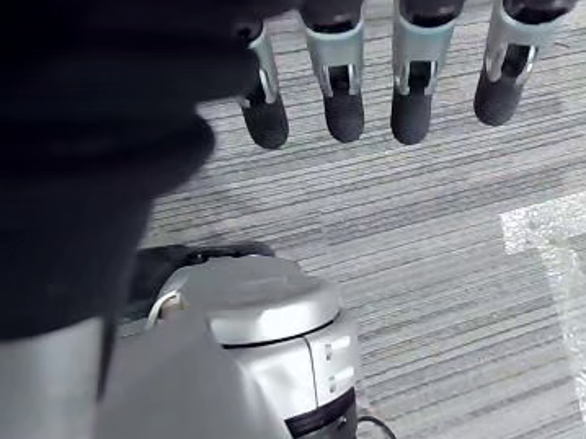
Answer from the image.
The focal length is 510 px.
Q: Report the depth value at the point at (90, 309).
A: It's 81 millimetres away.
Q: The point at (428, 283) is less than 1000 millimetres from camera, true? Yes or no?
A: Yes
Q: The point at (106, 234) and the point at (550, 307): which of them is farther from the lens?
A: The point at (550, 307) is more distant.
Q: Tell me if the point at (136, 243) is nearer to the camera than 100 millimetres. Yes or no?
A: Yes
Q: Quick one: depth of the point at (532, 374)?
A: The point at (532, 374) sits about 643 millimetres away.
